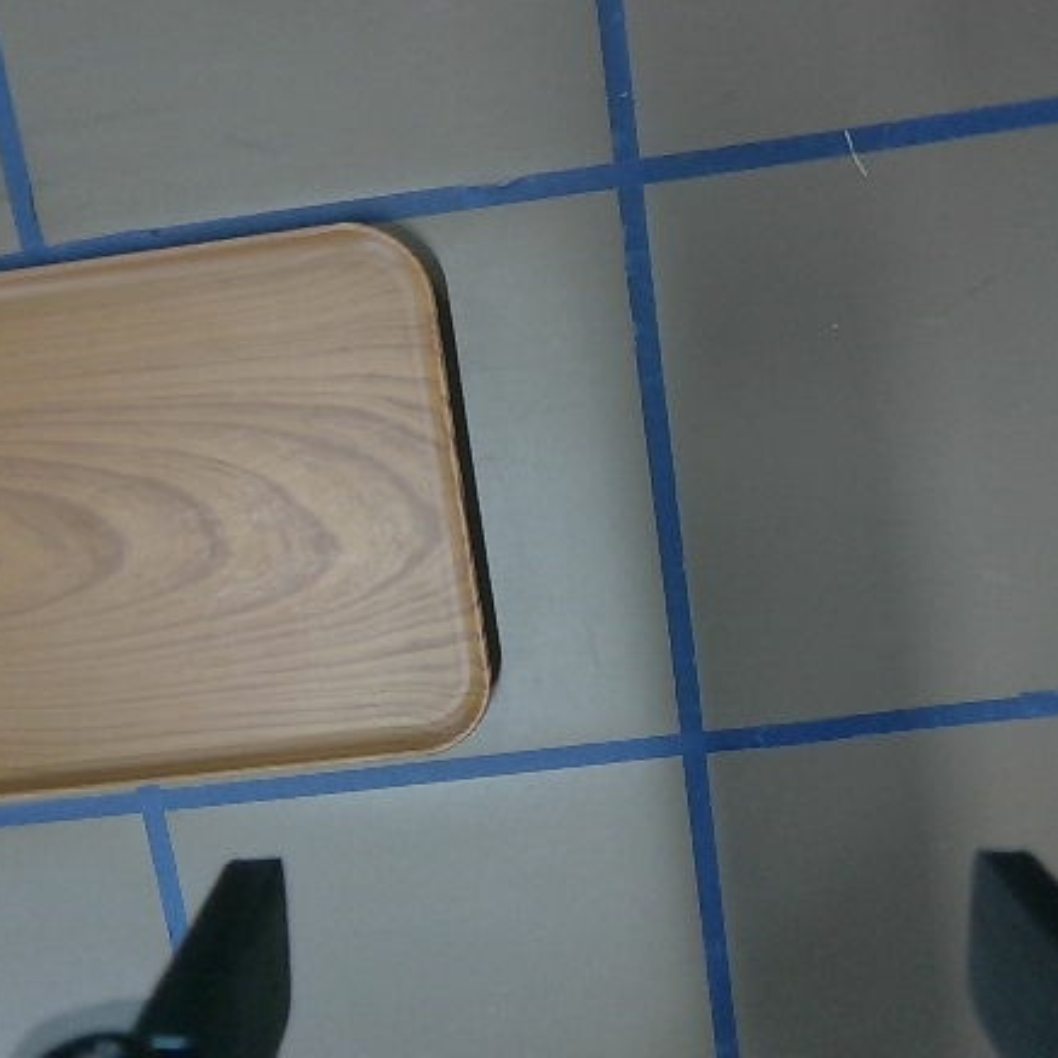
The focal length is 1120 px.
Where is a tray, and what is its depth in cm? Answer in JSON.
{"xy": [110, 519], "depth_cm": 47.3}
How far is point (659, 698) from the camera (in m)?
0.48
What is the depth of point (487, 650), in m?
0.47
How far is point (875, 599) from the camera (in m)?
0.47
